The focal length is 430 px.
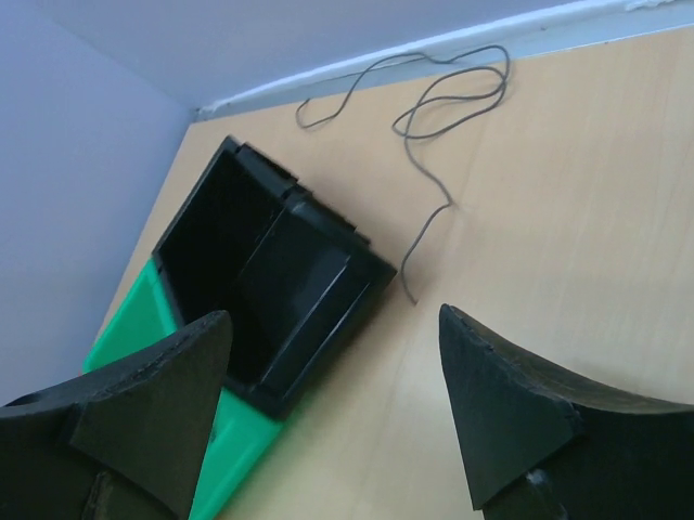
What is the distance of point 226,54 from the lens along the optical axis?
1.663 ft

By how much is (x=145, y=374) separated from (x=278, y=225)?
300mm

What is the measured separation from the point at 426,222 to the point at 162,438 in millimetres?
217

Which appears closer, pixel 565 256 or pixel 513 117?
pixel 565 256

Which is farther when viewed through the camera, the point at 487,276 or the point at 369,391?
the point at 369,391

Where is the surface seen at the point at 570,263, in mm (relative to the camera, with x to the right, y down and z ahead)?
(110, 0, 210)

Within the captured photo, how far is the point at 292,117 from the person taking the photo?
0.45 meters

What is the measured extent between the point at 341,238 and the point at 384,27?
22.1cm

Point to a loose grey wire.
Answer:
(435, 103)

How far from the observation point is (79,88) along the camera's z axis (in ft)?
1.91

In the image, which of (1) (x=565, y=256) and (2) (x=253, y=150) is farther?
(2) (x=253, y=150)

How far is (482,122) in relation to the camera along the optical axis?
0.28 m

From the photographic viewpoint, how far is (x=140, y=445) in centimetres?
8.5

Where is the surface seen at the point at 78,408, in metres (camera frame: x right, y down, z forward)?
(-0.043, 0.023, 0.067)

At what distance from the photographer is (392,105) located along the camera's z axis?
347 millimetres

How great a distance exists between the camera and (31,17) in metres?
0.54

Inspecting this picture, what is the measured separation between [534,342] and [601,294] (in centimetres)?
3.8

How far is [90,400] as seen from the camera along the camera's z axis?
0.238 ft
